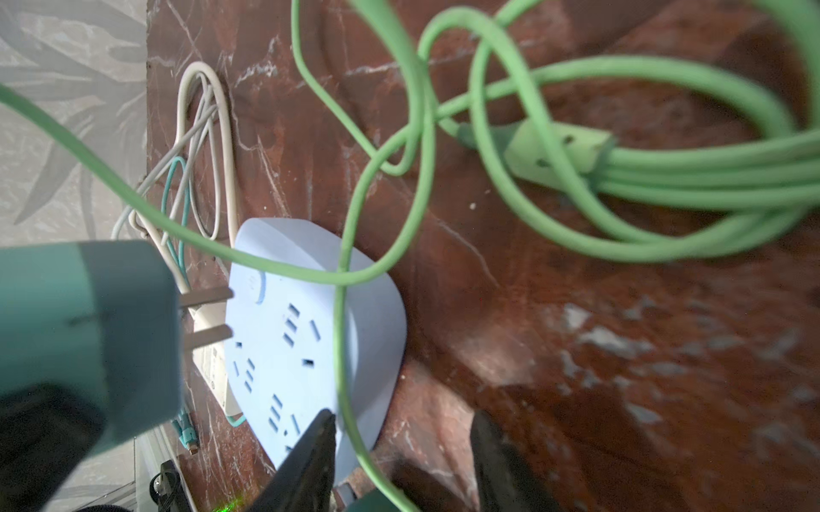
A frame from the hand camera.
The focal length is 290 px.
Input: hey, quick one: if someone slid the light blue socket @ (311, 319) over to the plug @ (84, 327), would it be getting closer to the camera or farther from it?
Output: closer
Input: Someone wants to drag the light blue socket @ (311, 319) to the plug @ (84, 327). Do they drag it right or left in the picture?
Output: left
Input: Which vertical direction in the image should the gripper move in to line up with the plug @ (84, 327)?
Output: up
